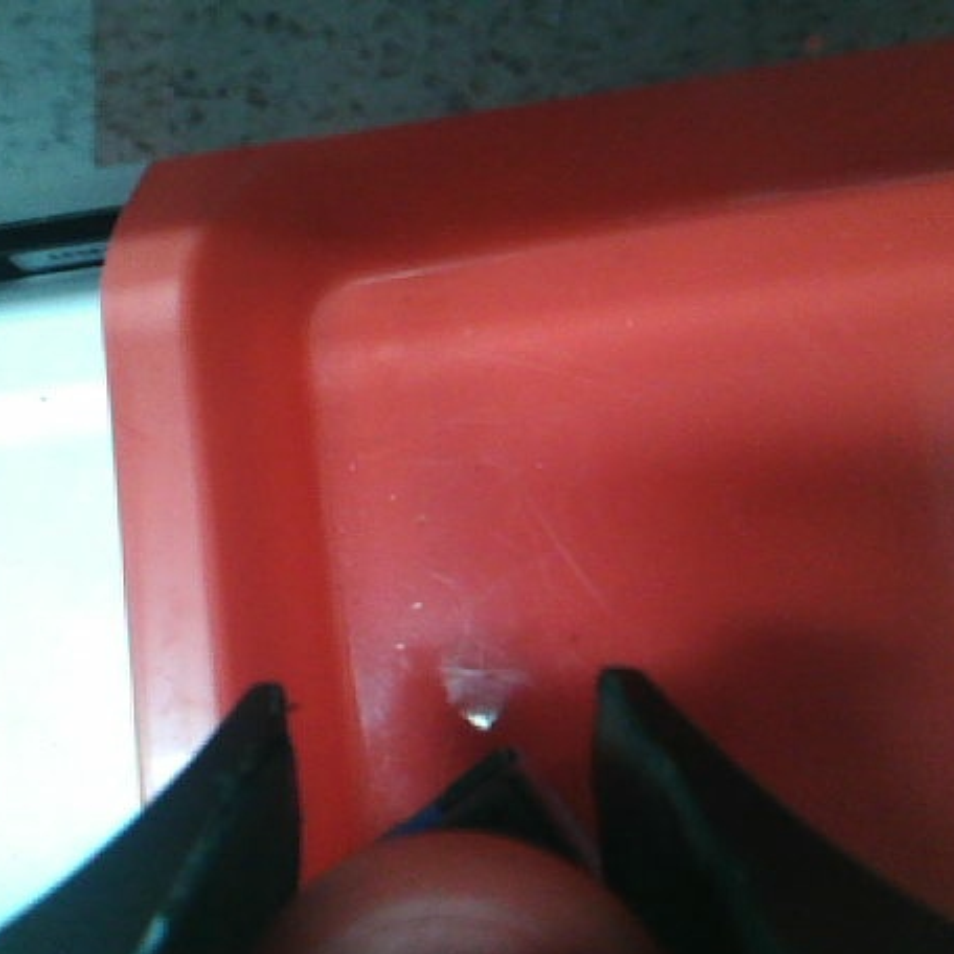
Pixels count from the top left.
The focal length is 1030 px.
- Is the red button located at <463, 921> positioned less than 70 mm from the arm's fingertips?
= Yes
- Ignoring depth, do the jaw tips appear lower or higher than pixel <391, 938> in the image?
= Higher
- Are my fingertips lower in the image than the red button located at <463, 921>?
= No
